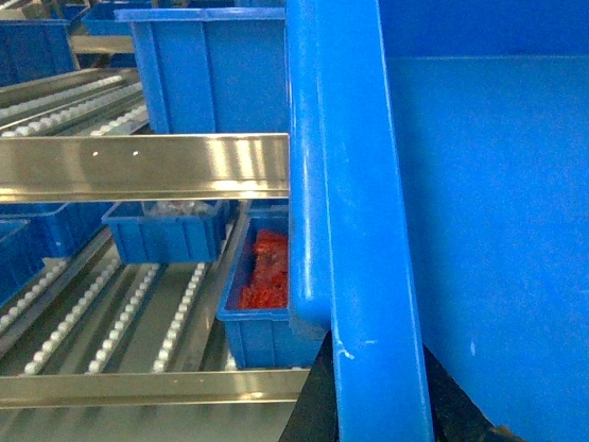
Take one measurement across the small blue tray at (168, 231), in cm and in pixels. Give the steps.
Real size ~ 33.7 cm
Opposite edges: (113, 233), (222, 231)
Apparent size = sqrt((222 - 113)**2 + (233 - 231)**2) = 109 px
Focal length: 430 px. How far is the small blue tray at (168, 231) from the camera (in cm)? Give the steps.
Distance = focal length * real size / apparent size = 430 * 33.7 / 109 = 132.9 cm
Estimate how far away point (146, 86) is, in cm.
58.3
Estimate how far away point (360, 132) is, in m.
0.09
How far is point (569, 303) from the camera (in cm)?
23.5
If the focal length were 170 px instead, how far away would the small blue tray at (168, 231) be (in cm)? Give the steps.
Distance = focal length * real size / apparent size = 170 * 33.7 / 109 = 52.6 cm
